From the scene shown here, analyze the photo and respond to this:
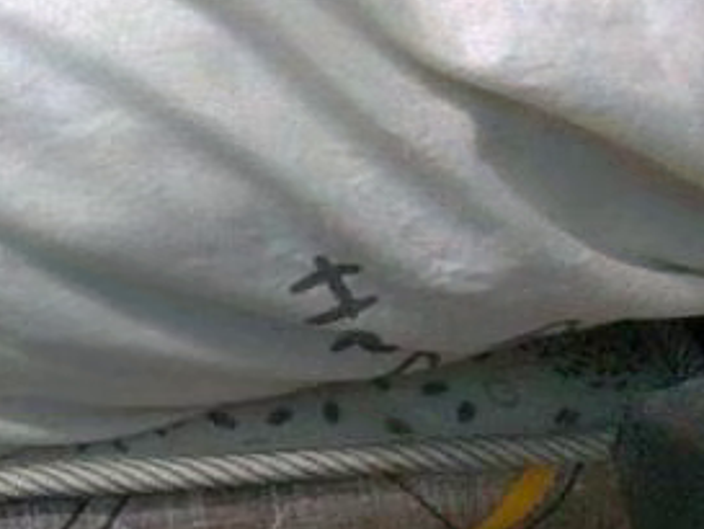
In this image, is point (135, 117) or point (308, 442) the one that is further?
point (308, 442)

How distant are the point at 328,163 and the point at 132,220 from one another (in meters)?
0.04

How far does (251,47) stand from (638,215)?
0.09m

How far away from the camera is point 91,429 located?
0.863ft

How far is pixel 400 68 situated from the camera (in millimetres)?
223

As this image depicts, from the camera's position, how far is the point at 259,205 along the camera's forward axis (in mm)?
230

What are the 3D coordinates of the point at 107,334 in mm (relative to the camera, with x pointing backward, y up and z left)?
(-242, -16, 58)

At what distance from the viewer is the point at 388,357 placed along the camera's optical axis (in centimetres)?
26.8

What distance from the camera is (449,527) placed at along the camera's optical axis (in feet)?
1.02

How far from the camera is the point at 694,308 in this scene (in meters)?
0.26

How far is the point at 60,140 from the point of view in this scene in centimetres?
22.2

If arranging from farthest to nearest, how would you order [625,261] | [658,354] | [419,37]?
[658,354] > [625,261] > [419,37]

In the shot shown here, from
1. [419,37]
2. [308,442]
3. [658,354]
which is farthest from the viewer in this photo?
[658,354]

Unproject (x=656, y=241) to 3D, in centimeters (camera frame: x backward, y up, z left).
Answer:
(-24.3, 0.4, -6.5)

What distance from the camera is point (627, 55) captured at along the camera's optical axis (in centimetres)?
22.2

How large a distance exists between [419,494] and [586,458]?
0.173 feet

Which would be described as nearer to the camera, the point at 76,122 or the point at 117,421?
the point at 76,122

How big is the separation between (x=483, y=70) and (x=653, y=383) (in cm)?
15.2

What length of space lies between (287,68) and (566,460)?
0.510ft

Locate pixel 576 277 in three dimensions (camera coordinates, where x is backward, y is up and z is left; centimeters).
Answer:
(-24.3, -0.4, -4.8)

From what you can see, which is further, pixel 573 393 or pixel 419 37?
pixel 573 393

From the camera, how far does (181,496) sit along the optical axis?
0.912 ft

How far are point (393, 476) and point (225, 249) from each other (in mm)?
98
